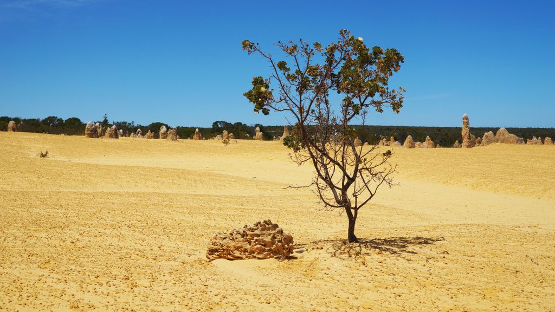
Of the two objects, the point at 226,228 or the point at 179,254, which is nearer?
the point at 179,254

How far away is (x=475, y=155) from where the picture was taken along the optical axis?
27.8 meters

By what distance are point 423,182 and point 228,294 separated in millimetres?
18067

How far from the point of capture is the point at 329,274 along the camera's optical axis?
667cm

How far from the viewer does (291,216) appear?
1254 centimetres

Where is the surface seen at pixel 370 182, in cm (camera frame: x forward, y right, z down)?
(2200, 446, 128)

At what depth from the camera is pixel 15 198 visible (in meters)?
12.5

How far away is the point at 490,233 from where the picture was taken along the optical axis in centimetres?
1002

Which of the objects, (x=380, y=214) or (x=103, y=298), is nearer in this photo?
(x=103, y=298)

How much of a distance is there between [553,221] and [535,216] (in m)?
1.08

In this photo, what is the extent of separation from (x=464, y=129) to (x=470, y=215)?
22097 millimetres

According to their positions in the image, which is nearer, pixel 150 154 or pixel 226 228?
pixel 226 228

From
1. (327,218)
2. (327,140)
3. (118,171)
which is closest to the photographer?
(327,140)

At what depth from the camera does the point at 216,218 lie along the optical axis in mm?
11633

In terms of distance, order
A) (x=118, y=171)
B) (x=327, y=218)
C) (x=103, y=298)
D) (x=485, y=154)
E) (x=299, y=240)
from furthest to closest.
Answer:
1. (x=485, y=154)
2. (x=118, y=171)
3. (x=327, y=218)
4. (x=299, y=240)
5. (x=103, y=298)

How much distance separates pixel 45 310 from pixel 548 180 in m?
20.4

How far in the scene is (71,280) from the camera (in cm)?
604

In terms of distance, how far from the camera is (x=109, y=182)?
17.5m

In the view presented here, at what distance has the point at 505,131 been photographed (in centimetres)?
3834

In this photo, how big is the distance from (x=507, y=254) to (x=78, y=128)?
216 feet

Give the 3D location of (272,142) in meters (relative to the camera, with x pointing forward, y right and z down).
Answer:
(44.22, -0.44, -1.32)

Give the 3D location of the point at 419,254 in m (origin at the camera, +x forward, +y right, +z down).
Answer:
(7.60, 2.33, 1.63)

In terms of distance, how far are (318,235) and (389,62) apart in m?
4.30
